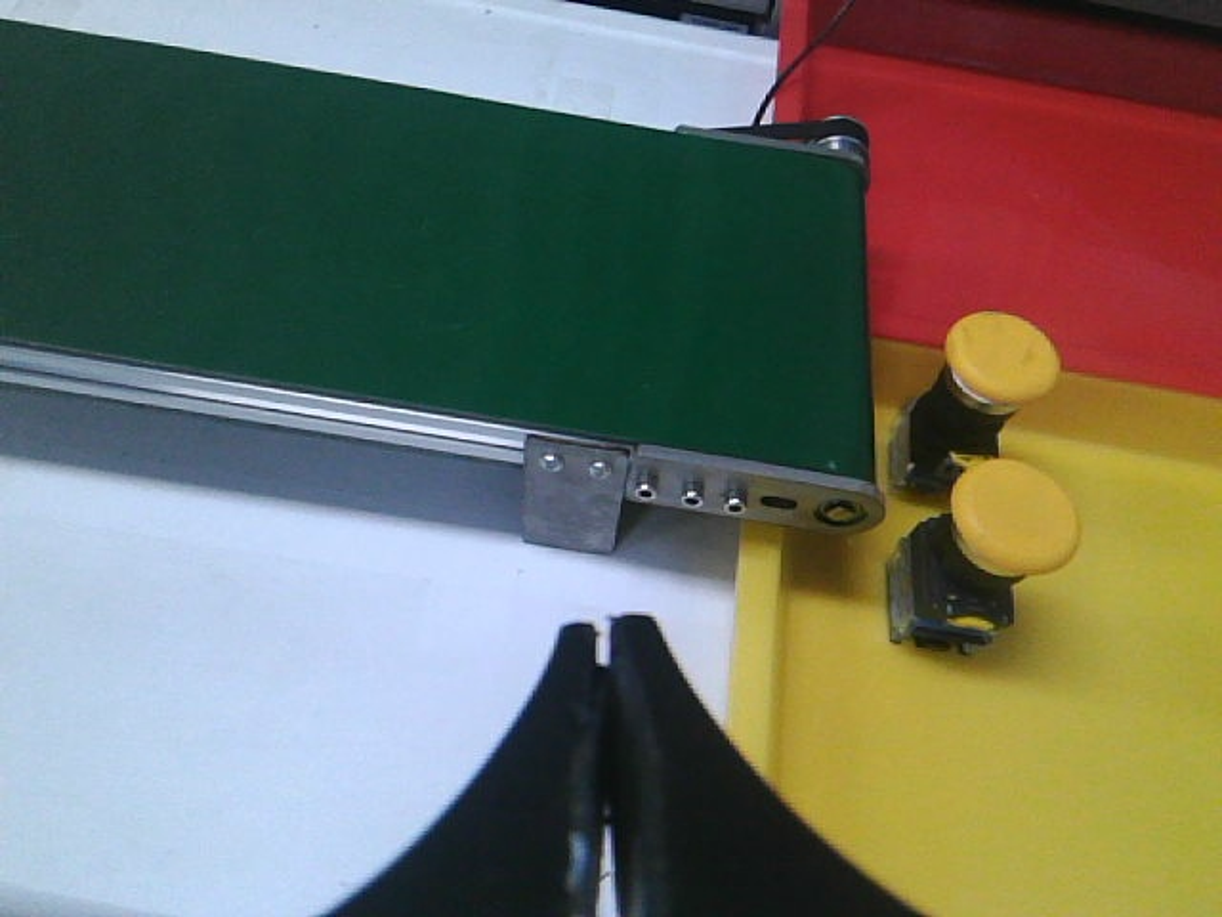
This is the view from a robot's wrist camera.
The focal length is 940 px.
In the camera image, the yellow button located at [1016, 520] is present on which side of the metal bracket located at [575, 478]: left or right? right
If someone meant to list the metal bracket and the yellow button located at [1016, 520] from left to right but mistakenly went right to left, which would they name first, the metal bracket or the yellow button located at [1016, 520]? the yellow button
